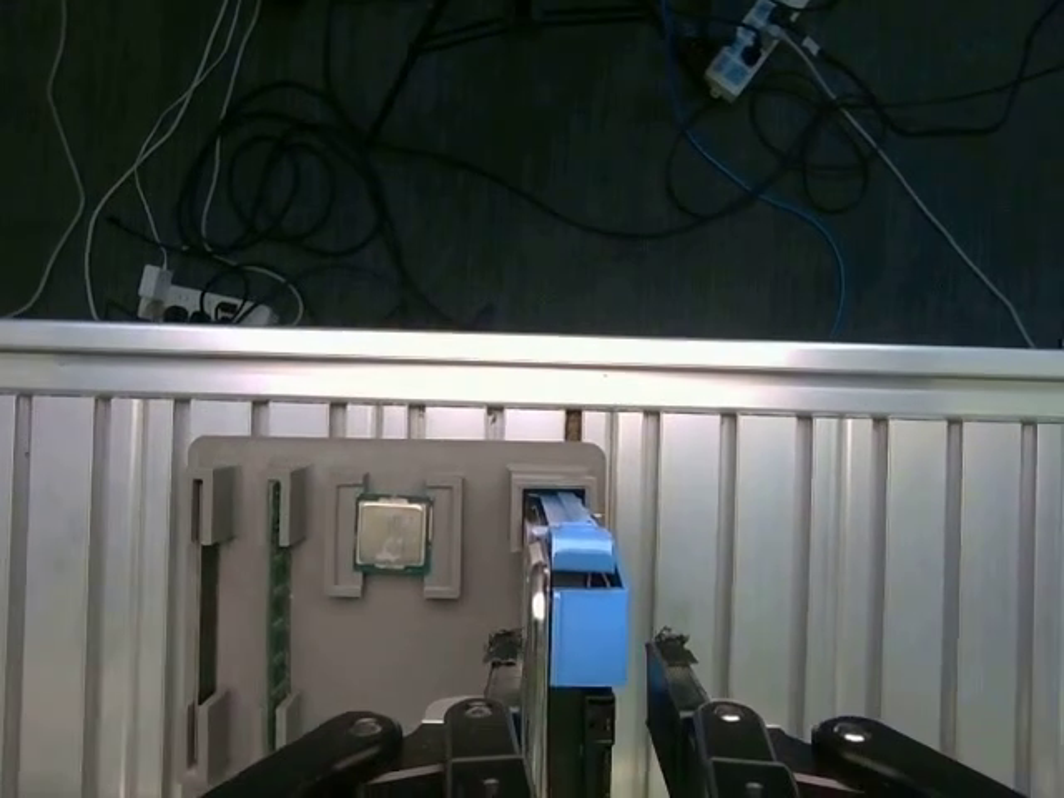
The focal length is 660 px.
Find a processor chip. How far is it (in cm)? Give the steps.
Pixel: (389, 522)
Opposite edges: (391, 572), (394, 498)
Span in the image = sqrt((394 - 391)**2 + (572 - 498)**2) = 74 px
True span ~ 3.6 cm
Depth = focal length * true span / span in the image = 660 * 3.6 / 74 = 32.1 cm
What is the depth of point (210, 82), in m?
1.162
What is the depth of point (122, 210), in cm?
116.7
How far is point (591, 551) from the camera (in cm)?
17.8
